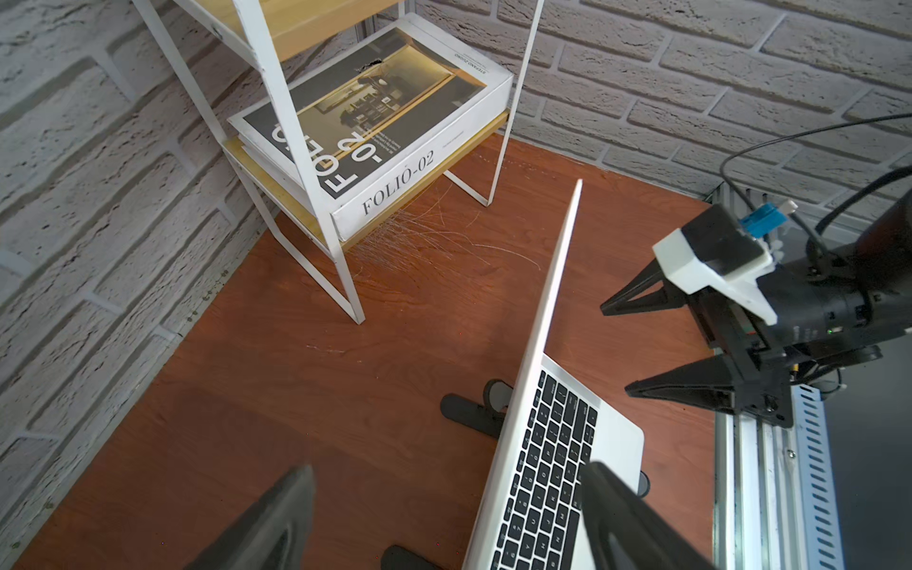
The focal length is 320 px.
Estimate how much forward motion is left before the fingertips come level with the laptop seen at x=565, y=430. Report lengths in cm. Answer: 17.4
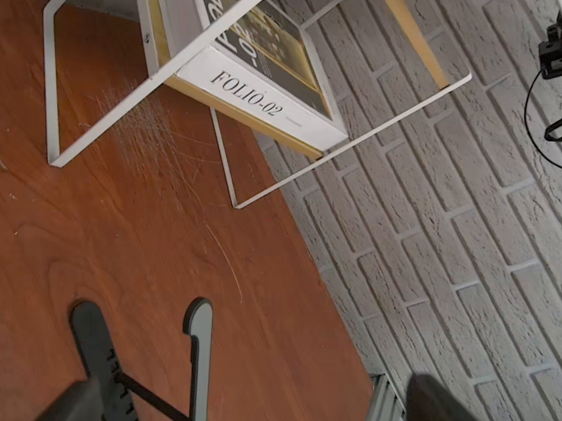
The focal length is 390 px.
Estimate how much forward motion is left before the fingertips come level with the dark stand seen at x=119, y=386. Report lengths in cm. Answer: 16.4
